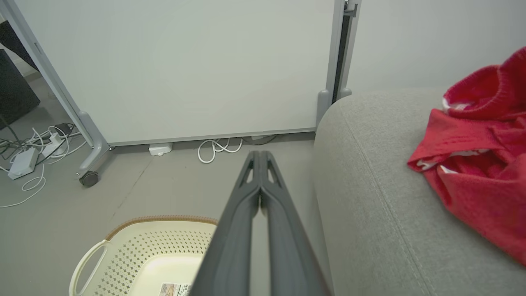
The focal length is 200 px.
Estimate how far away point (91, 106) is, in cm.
76.9
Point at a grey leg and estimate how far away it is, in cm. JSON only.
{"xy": [101, 146], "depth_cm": 85.6}
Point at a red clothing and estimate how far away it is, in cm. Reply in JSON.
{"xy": [468, 156], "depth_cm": 21.5}
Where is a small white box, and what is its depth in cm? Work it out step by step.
Pixel: (161, 148)
Edge pixels: (149, 150), (171, 148)
Span in pixels = sqrt((171 - 149)^2 + (150 - 148)^2) = 22 px
Physical span ≈ 9.5 cm
Depth = focal length * physical span / span in pixels = 200 * 9.5 / 22 = 86.4 cm
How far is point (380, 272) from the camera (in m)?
0.21
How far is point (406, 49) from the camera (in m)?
0.63
